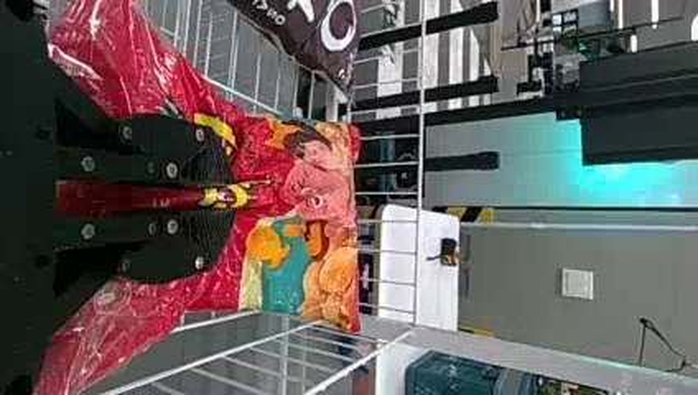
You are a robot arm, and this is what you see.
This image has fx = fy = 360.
Does the point at <647, 112> fall at a range of less than 20 inches from the camera?
No
Find the distance between the point at <604, 140> and the camera.
42.2 inches
i need the depth for the point at <598, 144>
42.6 inches
